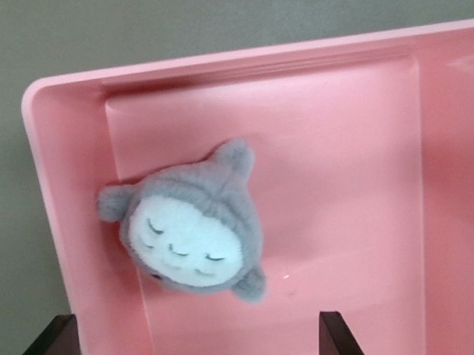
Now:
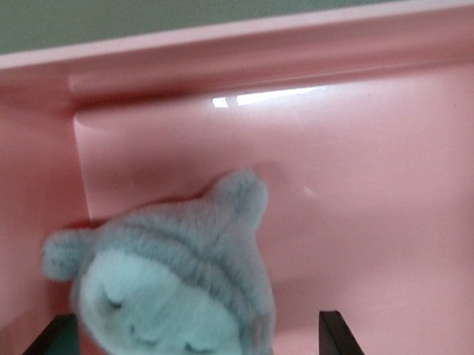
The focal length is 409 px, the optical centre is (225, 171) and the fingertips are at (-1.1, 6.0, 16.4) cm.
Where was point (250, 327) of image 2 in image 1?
[247, 243]
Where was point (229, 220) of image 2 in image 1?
[229, 175]
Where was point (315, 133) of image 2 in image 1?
[287, 112]
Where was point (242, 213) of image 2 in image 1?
[238, 170]
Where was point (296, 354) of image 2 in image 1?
[276, 272]
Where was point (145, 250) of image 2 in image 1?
[177, 194]
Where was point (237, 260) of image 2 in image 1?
[237, 200]
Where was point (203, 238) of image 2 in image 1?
[214, 186]
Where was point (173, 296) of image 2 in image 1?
[197, 224]
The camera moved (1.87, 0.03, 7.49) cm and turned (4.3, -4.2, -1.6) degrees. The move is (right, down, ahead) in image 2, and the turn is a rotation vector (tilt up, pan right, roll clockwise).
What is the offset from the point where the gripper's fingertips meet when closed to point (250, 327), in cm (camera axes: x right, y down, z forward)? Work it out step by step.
Same point in image 1: (247, 243)
Lens distortion: small
Corrected for the turn = (247, 243) rotated by (-4.3, 4.2, 1.6) degrees = (275, 277)
Disparity in y = 277 - 327 = -50 px
Pixels from centre = 277 - 171 = 106 px
Depth = (focal length × move down - pixels from centre × move ahead) / disparity = (409 × 0.03 - 106 × 7.49) / (-50) = (12.27 - 793.94) / (-50) = -781.67 / (-50) = 15.6 cm
Right of the camera = (x - centre x) × depth / focal length = (250 - 225) × 15.6 / 409 = 1.0 cm
Down from the camera = (y - centre y) × depth / focal length = (327 - 171) × 15.6 / 409 = 6.0 cm
Offset = (right, down, depth) - fingertips = (1.0, 6.0, 15.6) - (-1.1, 6.0, 16.4) = (2.1, 0.0, -0.8) cm
Between the fingers? maybe
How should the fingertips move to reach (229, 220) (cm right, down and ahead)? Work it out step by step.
Same point in image 1: (229, 175)
Lens distortion: small
Corrected for the turn = (229, 175) rotated by (-4.3, 4.2, 1.6) degrees = (259, 206)
Disparity in x = 259 - 229 = 30 px
Pixels from centre = 259 - 225 = 34 px
Depth = (focal length × move right - pixels from centre × move ahead) / disparity = (409 × 1.87 - 34 × 7.49) / 30 = (764.83 - 254.66) / 30 = 510.17 / 30 = 17.0 cm
Right of the camera = (x - centre x) × depth / focal length = (229 - 225) × 17.0 / 409 = 0.2 cm
Down from the camera = (y - centre y) × depth / focal length = (220 - 171) × 17.0 / 409 = 2.0 cm
Offset = (right, down, depth) - fingertips = (0.2, 2.0, 17.0) - (-1.1, 6.0, 16.4) = (1.3, -4.0, 0.6) cm
Between the fingers? no
